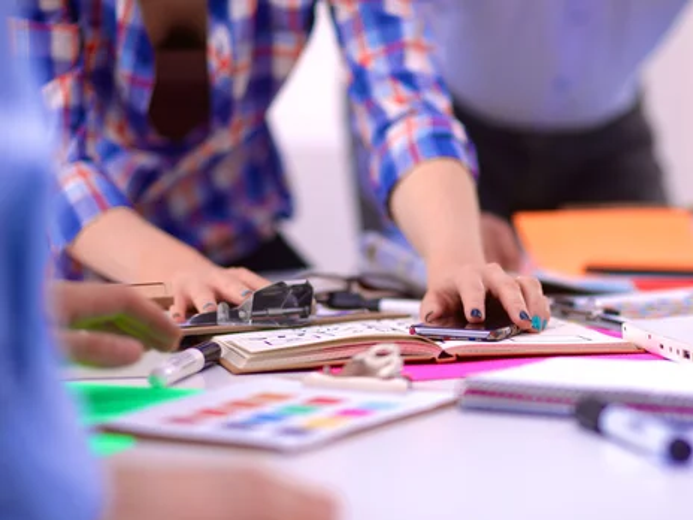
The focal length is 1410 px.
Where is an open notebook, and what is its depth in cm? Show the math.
Location: (398, 333)
Edges: (221, 348), (634, 345)
Apparent size = √((634 - 221)² + (348 - 345)²) = 413 px
Real size ≈ 27.4 cm
Depth = focal length · real size / apparent size = 1410 · 27.4 / 413 = 93.5 cm
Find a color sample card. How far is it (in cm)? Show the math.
Location: (274, 416)
Edges: (106, 425), (453, 401)
Apparent size = √((453 - 106)² + (425 - 401)²) = 348 px
Real size ≈ 19.2 cm
Depth = focal length · real size / apparent size = 1410 · 19.2 / 348 = 77.8 cm
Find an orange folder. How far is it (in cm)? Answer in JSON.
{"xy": [616, 241], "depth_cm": 149.9}
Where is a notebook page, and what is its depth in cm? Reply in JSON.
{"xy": [651, 381], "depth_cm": 79.7}
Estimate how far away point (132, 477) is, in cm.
62.7
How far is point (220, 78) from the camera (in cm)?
125.9
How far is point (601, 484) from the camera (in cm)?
69.9
